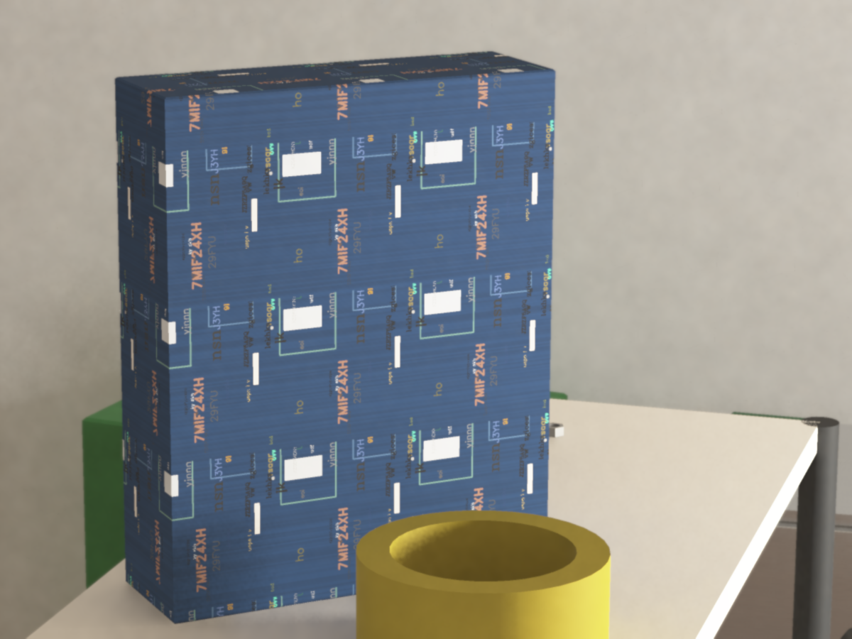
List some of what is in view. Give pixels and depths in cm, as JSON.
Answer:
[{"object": "nut", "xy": [556, 429], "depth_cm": 143.6}]

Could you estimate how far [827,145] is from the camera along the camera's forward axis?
3.69 meters

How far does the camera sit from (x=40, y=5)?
389.0cm

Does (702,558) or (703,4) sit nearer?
(702,558)

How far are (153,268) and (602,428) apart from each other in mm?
383

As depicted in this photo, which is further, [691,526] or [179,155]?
[691,526]

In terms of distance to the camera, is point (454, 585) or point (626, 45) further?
point (626, 45)

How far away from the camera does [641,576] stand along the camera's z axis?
122.7 cm

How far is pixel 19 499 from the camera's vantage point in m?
4.08

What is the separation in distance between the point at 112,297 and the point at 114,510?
48.5 cm

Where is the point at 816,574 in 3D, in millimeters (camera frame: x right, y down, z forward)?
(210, 137, 1478)

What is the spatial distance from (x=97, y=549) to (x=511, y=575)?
2.50 m

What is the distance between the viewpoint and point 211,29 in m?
3.84

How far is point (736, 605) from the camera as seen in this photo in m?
2.68

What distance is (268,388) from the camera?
1.16m

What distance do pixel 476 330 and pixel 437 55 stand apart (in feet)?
0.41

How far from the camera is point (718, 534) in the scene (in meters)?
1.28

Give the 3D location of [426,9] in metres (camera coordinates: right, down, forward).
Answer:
(0.000, -0.424, 3.765)
